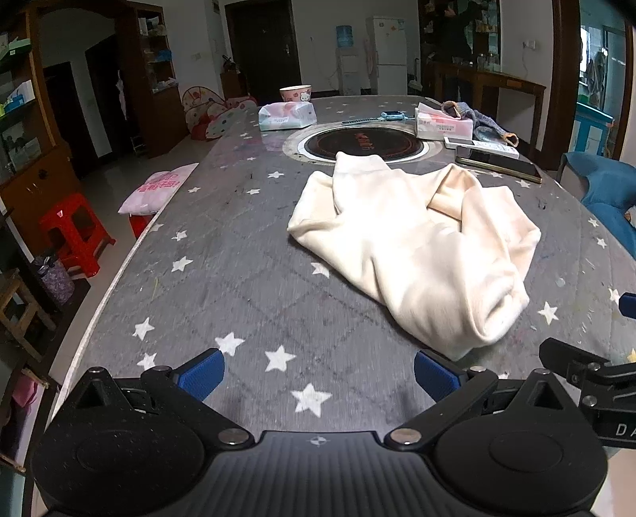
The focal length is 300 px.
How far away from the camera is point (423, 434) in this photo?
61 mm

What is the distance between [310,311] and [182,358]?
11.0 centimetres

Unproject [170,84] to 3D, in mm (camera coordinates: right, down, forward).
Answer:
(-1988, -2602, 2929)

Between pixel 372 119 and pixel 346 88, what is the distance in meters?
4.27

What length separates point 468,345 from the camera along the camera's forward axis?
16.2cm

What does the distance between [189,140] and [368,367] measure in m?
4.06

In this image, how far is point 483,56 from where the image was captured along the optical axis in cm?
181.3

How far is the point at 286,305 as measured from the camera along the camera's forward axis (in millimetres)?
241

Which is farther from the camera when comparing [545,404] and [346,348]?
[346,348]

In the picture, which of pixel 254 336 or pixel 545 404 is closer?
pixel 545 404

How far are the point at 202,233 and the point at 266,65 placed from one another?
472.0cm

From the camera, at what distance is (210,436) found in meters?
0.06

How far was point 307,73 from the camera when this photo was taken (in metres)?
3.87

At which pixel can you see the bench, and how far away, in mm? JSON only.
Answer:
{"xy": [223, 278], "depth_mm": 273}

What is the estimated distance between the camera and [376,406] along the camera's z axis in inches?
6.79

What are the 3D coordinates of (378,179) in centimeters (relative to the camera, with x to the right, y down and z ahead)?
(7.2, -12.4, 34.3)

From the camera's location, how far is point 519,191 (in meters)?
0.36

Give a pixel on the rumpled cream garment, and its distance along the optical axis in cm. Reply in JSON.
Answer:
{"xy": [413, 243], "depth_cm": 26.0}
